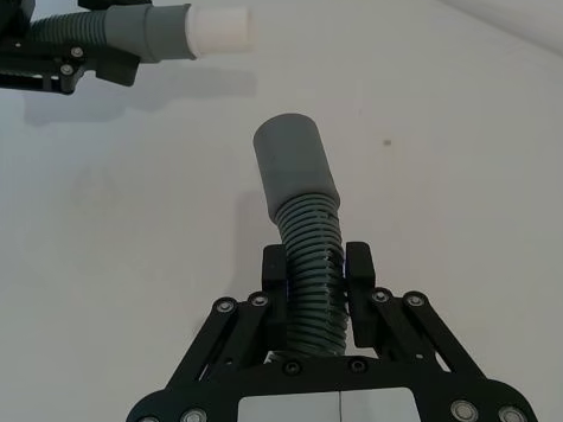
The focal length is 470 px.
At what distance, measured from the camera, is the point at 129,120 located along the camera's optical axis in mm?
310

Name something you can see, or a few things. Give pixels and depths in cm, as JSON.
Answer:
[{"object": "wide socket", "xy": [293, 164], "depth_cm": 18.6}]

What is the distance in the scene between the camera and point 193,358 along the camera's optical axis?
13.8 cm

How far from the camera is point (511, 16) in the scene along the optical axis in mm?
341

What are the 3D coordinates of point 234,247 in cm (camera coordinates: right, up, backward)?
(-2.6, -2.0, -25.6)

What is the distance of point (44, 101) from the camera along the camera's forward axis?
0.33 metres

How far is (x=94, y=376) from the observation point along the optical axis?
22.7 cm

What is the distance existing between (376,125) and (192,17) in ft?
0.44

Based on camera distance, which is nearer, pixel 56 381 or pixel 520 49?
pixel 56 381

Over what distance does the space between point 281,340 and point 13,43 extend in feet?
0.54

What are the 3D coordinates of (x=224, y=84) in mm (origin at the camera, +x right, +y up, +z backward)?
(-39, 86, -320)

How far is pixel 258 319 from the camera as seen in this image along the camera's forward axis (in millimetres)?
148

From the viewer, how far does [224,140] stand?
11.60 inches

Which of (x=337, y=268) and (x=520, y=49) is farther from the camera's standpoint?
(x=520, y=49)

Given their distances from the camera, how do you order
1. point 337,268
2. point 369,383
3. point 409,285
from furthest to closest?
1. point 409,285
2. point 337,268
3. point 369,383

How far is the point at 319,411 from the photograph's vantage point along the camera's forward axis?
0.11 m

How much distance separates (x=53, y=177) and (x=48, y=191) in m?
0.01

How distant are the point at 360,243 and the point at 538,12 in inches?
10.55
